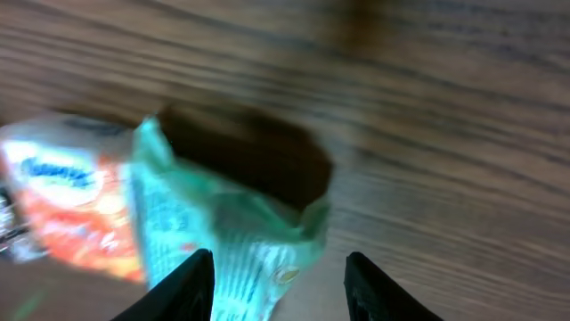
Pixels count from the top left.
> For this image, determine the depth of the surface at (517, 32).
The surface at (517, 32) sits about 0.078 metres away.
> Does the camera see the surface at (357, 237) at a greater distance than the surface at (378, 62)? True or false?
true
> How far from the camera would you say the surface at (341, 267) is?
Looks like 0.142 metres.
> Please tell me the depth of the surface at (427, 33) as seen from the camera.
That's 0.082 metres.
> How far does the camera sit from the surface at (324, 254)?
Maybe 0.139 metres.
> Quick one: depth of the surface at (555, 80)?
The surface at (555, 80) sits about 0.083 metres away.
